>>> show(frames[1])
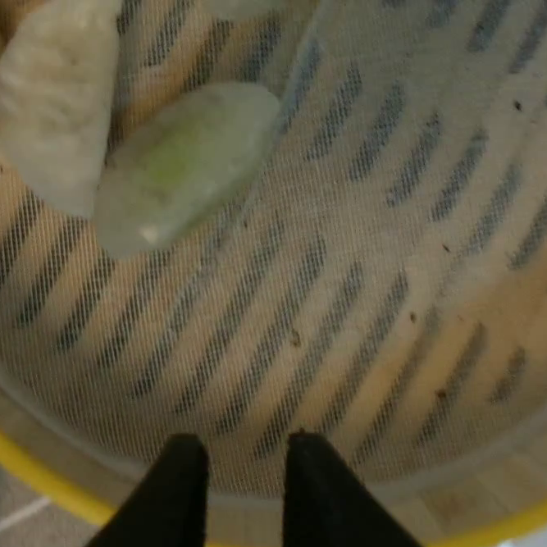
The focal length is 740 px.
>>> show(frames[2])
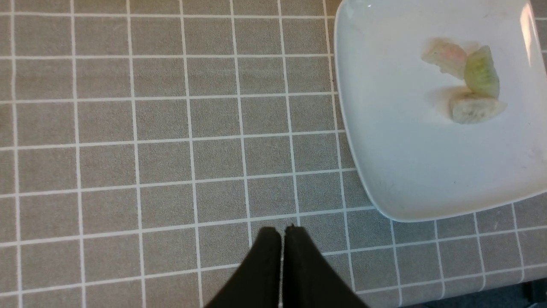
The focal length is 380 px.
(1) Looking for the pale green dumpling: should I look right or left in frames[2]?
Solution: Right.
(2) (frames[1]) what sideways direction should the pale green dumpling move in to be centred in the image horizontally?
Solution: Right.
